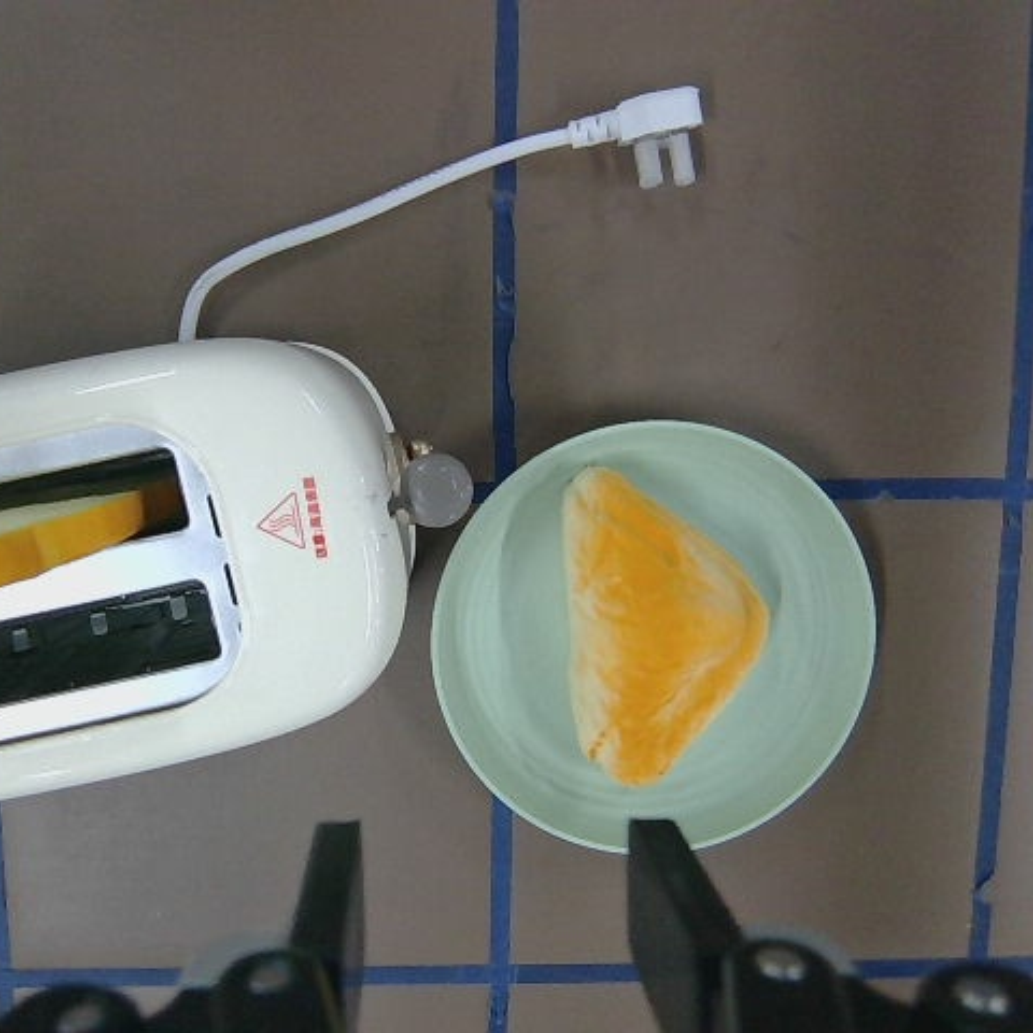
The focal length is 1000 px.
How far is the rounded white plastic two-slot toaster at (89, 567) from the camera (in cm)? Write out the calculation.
Real size: about 12.6 cm
Opposite edges: (49, 367), (130, 771)
Size in the image = sqrt((130 - 49)^2 + (771 - 367)^2) = 412 px
Depth = focal length * real size / size in the image = 1000 * 12.6 / 412 = 30.6 cm
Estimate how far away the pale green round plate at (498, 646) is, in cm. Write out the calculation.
Real size: about 19.8 cm
Opposite edges: (433, 637), (874, 637)
Size in the image = 874 - 433 = 441 px
Depth = focal length * real size / size in the image = 1000 * 19.8 / 441 = 44.9 cm
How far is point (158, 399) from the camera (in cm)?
29.6
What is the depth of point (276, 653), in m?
0.305
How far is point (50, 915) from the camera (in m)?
0.482
